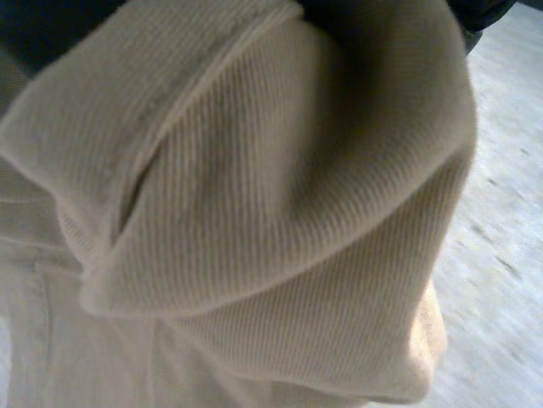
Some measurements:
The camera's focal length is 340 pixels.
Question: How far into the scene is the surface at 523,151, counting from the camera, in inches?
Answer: Approximately 27.2 inches

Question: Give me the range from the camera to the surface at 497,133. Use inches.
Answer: Approximately 28.2 inches

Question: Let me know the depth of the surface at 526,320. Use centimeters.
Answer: Approximately 49.3 centimeters

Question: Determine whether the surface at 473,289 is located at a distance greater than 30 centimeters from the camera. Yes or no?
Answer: Yes

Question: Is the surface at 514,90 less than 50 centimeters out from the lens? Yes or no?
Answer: No

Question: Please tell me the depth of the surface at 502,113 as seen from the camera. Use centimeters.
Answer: Approximately 75.5 centimeters

